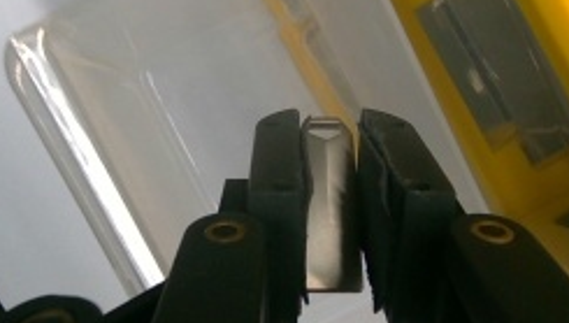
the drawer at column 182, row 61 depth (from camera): 389 mm
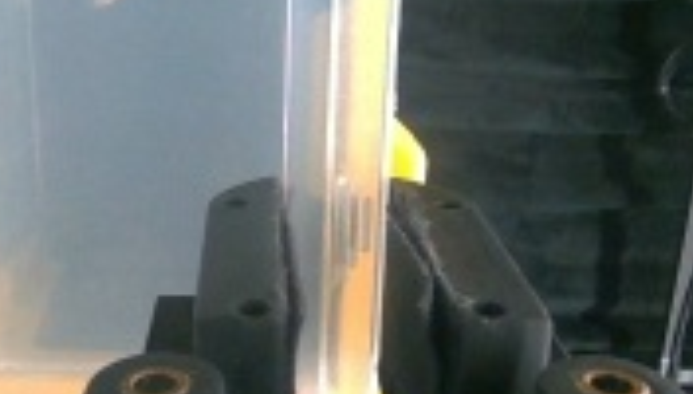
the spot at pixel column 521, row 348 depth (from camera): 80 mm
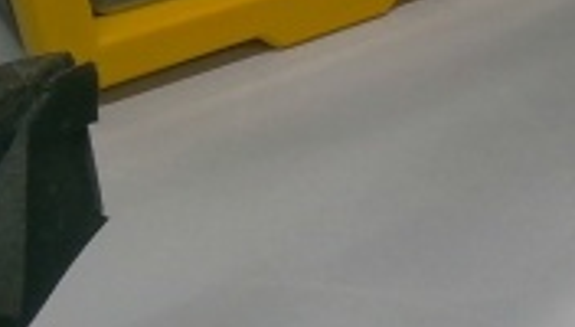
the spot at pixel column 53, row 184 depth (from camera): 87 mm
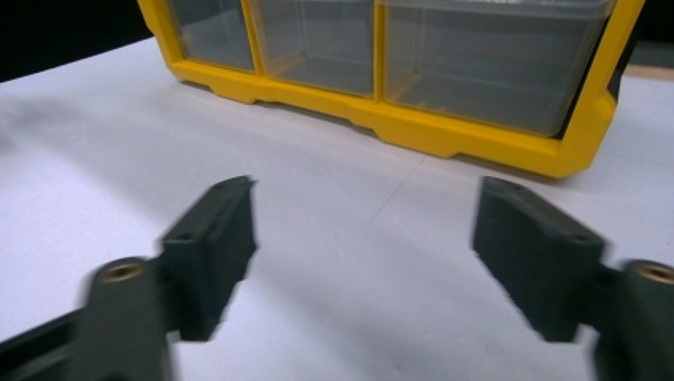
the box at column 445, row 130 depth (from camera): 220 mm
